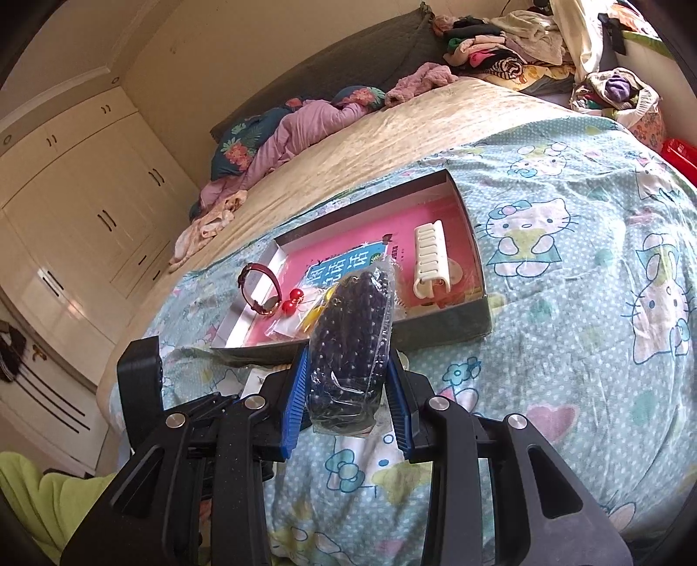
Prompt: Could you tell me how far apart the surface at (x=538, y=215) and the surface at (x=357, y=189) really are?
Response: Around 35.2 cm.

Prompt: From where this photo was taken, how far away is the surface at (x=371, y=252)?
Response: About 31.3 cm from the camera.

Prompt: Roughly how much farther back than the surface at (x=465, y=179) is the surface at (x=357, y=189)?
Response: Just about 16.7 cm.

Prompt: From where the camera is, is the surface at (x=538, y=215) the more distant one compared to the surface at (x=356, y=206)? Return a boolean.
Response: False

Prompt: Checking: how far is the surface at (x=266, y=268) from my camera right now?
Response: Looks like 31.3 cm.

